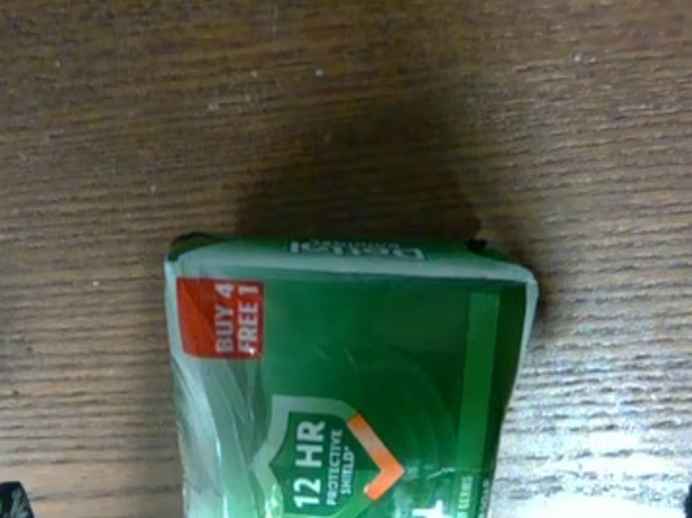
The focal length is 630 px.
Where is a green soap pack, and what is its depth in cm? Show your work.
Location: (349, 340)
Opposite edges: (181, 436), (497, 436)
Span in pixels = 497 - 181 = 316 px
Physical span: about 4.8 cm
Depth = focal length * physical span / span in pixels = 630 * 4.8 / 316 = 9.6 cm
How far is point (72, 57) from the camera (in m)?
0.11
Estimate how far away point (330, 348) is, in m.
0.09
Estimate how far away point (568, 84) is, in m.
0.11
